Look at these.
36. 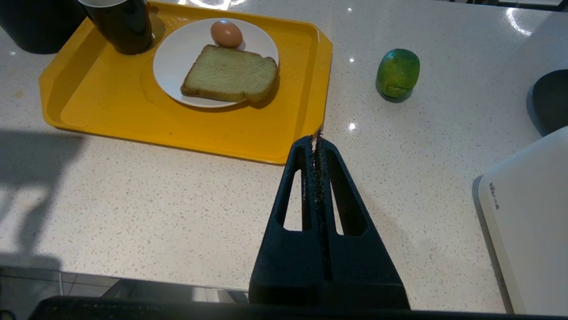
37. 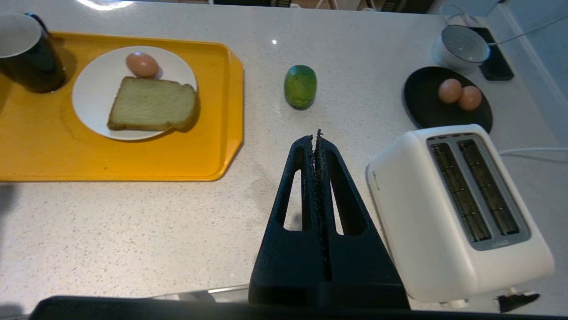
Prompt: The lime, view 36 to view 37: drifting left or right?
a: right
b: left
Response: b

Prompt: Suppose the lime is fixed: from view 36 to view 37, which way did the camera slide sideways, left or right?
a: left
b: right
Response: b

